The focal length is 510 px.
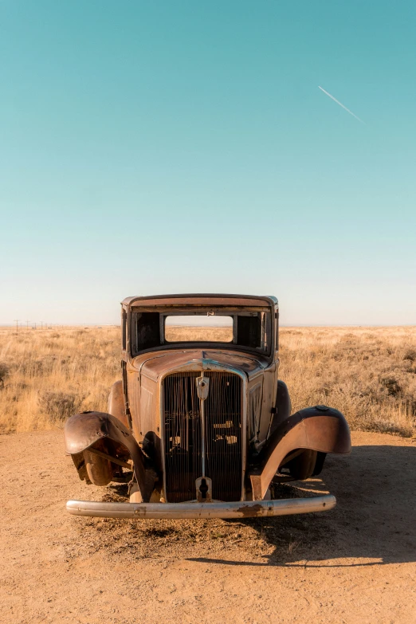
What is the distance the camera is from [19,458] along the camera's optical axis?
26.1 feet

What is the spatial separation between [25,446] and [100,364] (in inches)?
353

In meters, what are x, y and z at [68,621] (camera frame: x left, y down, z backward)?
(0.97, 2.15, -3.54)

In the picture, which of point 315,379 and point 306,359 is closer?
point 315,379

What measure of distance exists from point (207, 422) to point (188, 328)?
5818 cm

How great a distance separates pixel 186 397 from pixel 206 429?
34cm

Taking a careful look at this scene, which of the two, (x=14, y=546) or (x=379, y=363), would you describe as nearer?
(x=14, y=546)

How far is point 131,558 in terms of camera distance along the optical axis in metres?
4.48

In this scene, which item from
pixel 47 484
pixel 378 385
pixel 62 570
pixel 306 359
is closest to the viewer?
pixel 62 570

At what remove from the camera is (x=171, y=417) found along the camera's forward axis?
472cm

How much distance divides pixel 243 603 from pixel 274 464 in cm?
118

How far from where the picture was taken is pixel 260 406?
5.37 meters

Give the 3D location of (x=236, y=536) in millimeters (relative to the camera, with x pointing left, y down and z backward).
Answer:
(-276, 2191, -4965)

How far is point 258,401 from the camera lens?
209 inches

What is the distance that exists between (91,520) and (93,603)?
1.70 metres

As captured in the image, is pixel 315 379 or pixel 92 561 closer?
pixel 92 561

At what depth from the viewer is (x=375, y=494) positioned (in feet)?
20.8

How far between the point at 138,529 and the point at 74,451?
50.3 inches

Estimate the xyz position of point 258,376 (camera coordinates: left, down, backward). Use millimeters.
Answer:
(-519, 662, -5223)

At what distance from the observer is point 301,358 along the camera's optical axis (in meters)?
19.7

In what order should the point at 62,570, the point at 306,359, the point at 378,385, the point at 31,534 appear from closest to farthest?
1. the point at 62,570
2. the point at 31,534
3. the point at 378,385
4. the point at 306,359

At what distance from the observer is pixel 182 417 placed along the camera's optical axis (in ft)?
15.4

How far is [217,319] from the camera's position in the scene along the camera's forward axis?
687cm
